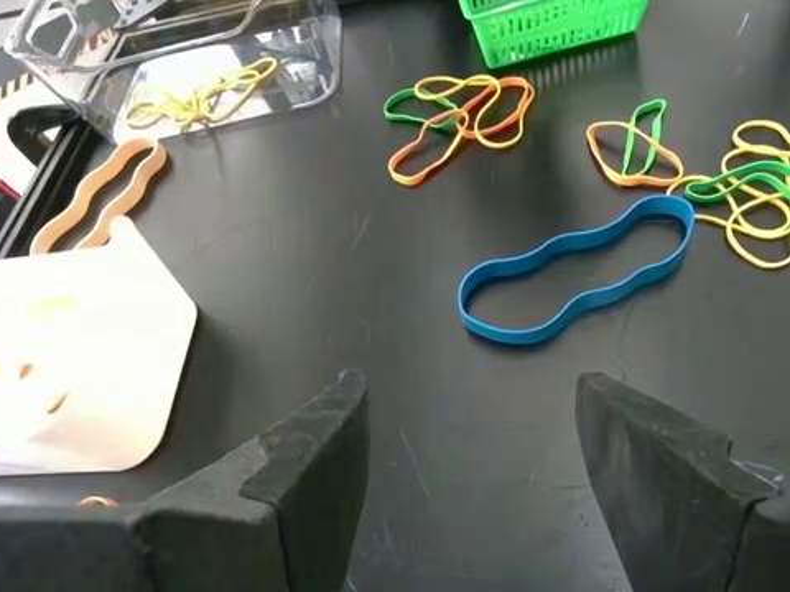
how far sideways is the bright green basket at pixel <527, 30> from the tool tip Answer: 2.6 inches right
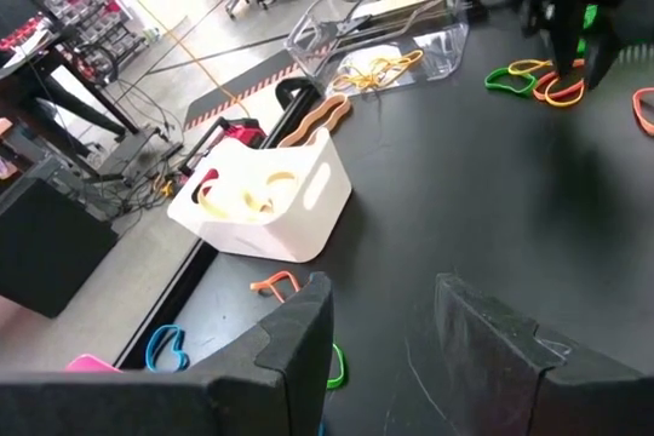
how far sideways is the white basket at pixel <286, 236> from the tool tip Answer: 3.0 inches left
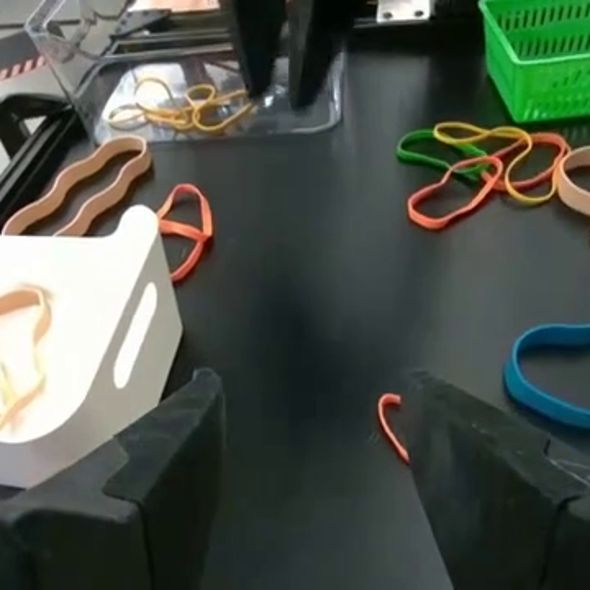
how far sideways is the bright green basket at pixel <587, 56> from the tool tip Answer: 8.3 inches right
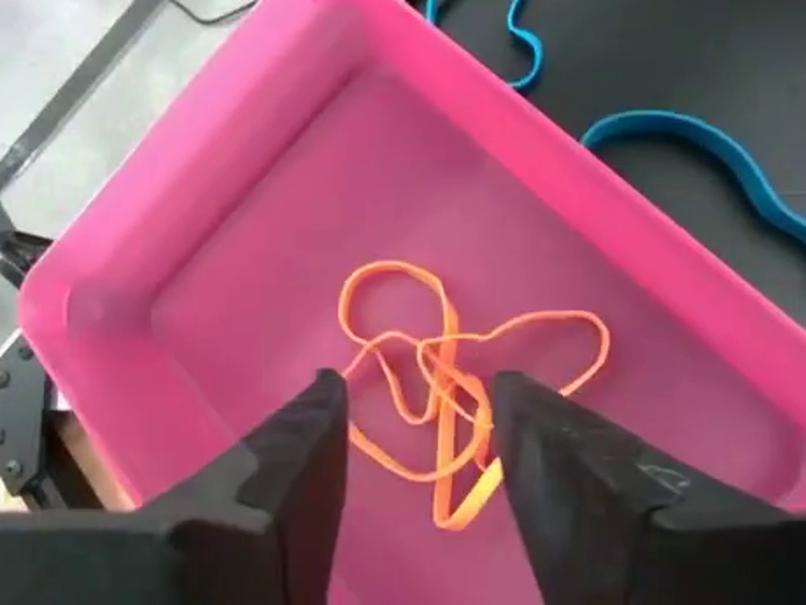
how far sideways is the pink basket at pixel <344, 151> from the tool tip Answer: 0.9 inches left
